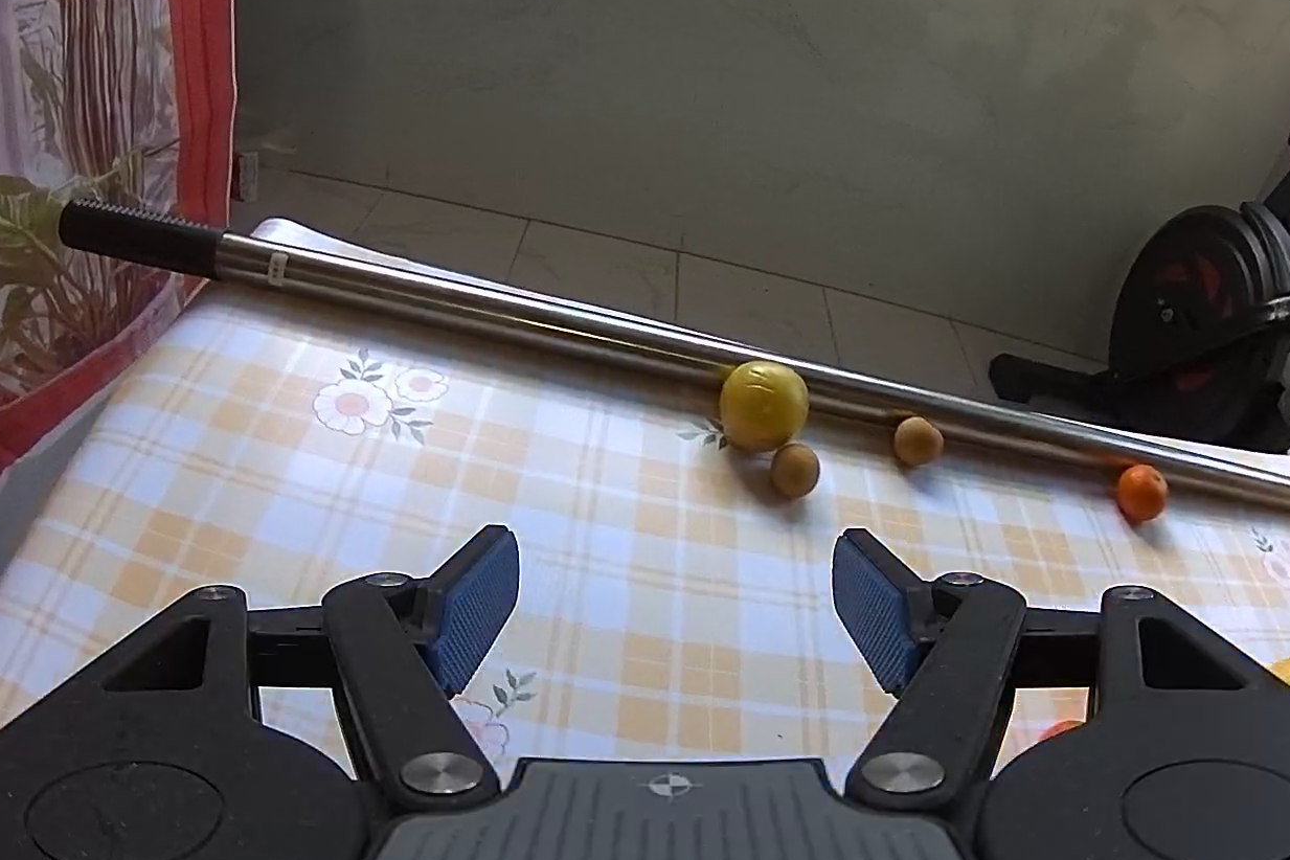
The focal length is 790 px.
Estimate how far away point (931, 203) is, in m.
1.422
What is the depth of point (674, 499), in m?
0.371
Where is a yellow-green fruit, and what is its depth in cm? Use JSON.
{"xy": [765, 399], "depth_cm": 39.0}
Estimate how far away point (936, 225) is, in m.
1.450
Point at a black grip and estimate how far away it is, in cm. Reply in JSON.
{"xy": [102, 228], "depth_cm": 38.1}
